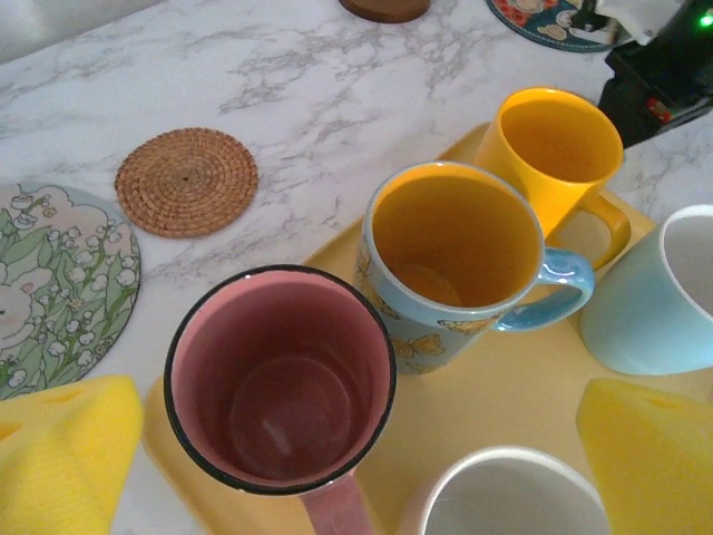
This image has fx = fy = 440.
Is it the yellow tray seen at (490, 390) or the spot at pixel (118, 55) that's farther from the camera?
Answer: the spot at pixel (118, 55)
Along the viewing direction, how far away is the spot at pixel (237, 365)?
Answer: 24.6 cm
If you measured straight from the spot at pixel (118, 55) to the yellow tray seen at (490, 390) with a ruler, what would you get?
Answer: 43.8 cm
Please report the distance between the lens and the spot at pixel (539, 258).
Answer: 20.2 cm
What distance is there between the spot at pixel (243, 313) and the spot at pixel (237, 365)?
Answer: 5.8 cm
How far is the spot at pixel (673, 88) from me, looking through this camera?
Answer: 29.8 cm
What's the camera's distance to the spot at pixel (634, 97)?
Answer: 31.0 cm
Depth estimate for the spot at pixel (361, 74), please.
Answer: 42.5 cm
